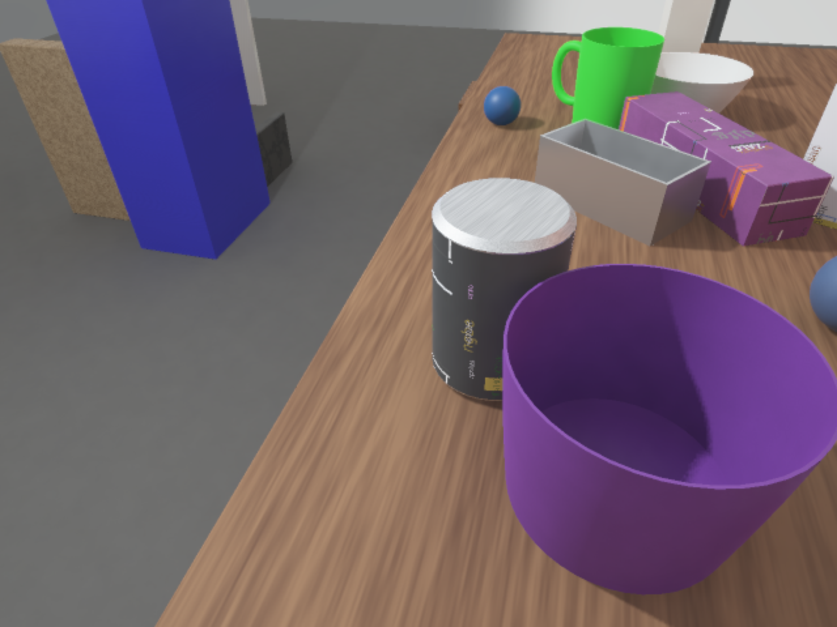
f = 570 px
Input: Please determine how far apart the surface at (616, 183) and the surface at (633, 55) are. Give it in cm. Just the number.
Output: 18.5
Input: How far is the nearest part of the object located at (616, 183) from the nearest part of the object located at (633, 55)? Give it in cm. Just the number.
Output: 8.0
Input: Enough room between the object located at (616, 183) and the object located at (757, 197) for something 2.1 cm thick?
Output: nope
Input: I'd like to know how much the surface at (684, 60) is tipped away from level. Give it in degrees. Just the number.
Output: 70
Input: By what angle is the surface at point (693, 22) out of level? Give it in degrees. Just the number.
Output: 90
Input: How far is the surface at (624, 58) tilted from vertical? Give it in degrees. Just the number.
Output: 1
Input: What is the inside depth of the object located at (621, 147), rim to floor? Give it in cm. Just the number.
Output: 5.2
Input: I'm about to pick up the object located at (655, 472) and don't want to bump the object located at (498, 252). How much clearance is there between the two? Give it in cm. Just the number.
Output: 0.5
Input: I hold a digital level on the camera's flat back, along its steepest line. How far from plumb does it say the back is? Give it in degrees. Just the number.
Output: 39
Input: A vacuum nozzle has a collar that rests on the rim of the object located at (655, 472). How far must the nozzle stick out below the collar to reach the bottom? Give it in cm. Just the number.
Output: 8.8
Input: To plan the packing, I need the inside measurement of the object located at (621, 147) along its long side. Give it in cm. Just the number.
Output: 12.1
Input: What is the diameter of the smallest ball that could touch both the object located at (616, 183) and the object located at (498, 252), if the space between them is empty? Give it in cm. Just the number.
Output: 15.7
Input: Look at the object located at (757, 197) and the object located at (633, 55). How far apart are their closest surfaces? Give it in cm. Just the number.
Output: 0.5
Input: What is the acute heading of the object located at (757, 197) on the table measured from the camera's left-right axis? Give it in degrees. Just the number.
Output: 76
